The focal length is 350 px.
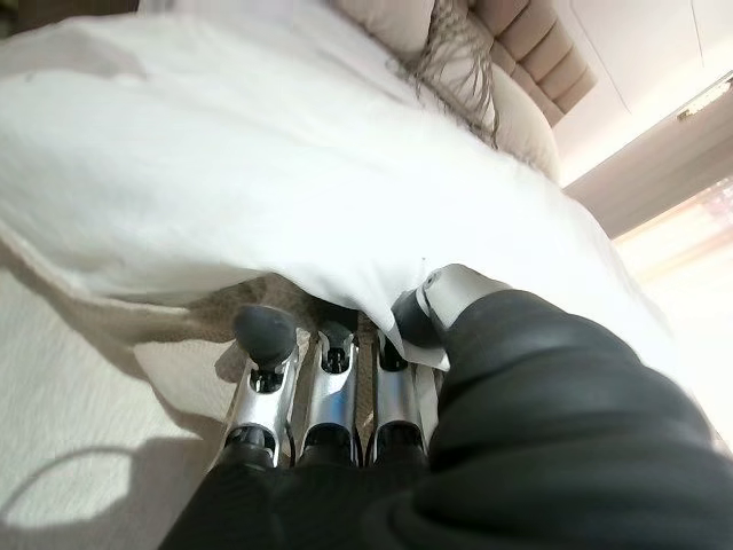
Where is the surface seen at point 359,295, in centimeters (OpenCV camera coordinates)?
(-0.2, 0.5, 10.9)

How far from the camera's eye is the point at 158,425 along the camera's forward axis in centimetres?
20.5

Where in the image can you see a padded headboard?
(540,50)

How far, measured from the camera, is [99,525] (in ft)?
0.58

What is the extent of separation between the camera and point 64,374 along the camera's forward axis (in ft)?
0.67

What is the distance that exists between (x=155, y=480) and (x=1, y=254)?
0.17 meters

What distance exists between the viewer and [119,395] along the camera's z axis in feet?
0.68

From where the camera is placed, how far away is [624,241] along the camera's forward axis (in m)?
2.74

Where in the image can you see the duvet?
[228,172]

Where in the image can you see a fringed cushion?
[402,17]

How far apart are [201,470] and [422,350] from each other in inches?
6.77

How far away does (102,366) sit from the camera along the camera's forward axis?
21.0 cm

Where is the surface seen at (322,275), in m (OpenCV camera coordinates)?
(-0.013, -0.001, 0.107)

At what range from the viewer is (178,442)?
205 millimetres

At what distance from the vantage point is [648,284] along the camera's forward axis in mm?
2636
